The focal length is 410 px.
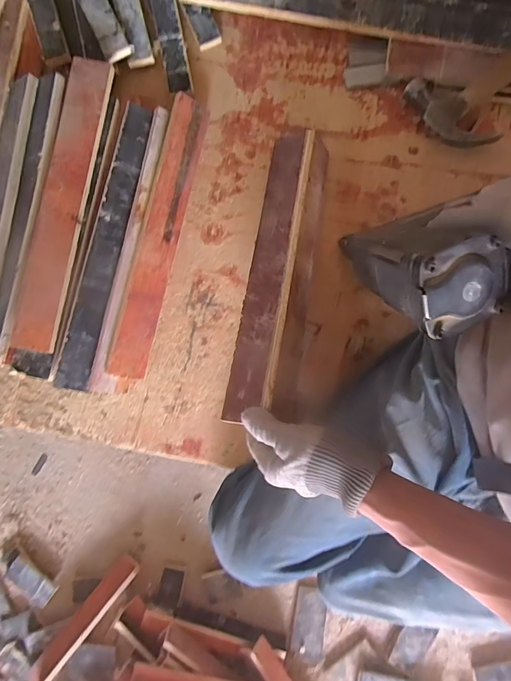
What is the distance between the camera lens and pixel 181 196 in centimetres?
53.4

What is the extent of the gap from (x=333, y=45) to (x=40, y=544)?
1342 millimetres

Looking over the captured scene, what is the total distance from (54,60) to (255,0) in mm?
279

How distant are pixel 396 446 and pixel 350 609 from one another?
1.172 feet

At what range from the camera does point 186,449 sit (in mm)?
542

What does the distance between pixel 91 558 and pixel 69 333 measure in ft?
3.053

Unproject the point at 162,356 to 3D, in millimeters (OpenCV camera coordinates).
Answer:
(-123, 20, 544)

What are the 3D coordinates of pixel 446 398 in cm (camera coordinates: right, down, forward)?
(19.5, 5.8, 41.5)

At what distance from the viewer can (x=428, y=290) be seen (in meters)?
0.315

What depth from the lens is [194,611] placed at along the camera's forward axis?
1112 mm

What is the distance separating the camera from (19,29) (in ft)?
1.772

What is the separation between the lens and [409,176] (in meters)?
0.550

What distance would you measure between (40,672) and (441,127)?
1510 mm

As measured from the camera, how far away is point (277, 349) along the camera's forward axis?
0.438m

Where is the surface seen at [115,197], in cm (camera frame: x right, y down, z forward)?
(-17.5, -18.1, 50.8)

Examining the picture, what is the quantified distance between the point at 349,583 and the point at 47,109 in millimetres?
767

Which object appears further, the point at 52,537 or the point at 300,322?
the point at 52,537

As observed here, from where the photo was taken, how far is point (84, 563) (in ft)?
3.811

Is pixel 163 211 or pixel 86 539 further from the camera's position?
pixel 86 539

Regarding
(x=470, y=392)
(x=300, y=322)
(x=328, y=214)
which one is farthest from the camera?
(x=328, y=214)

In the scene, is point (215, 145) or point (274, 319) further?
point (215, 145)

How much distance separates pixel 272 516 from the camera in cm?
46.6

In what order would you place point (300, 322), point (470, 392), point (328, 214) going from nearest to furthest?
point (470, 392), point (300, 322), point (328, 214)
